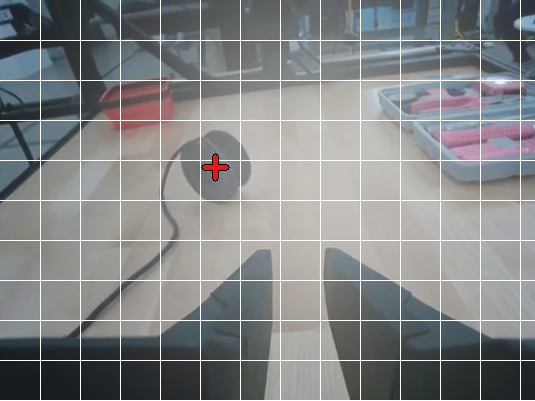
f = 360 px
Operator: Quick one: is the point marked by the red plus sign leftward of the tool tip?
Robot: yep
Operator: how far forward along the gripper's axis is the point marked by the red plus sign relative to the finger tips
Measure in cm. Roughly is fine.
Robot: 25
